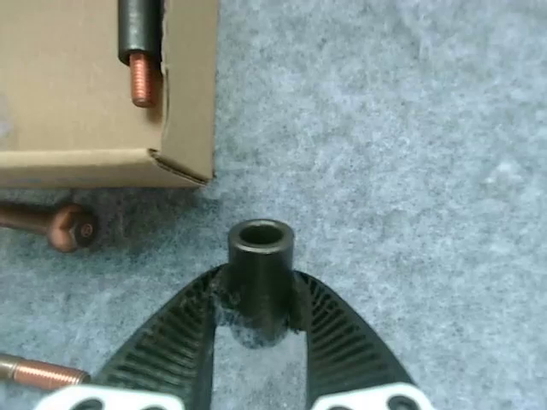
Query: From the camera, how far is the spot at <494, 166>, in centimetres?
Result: 14.4 centimetres.
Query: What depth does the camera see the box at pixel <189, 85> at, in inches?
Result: 5.1 inches.
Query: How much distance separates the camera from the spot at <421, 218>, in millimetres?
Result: 146 millimetres.
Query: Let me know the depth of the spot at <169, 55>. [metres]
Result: 0.112 metres.
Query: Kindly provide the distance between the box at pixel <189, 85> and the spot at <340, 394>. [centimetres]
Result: 10.2 centimetres.
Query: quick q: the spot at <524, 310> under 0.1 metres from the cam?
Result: No.
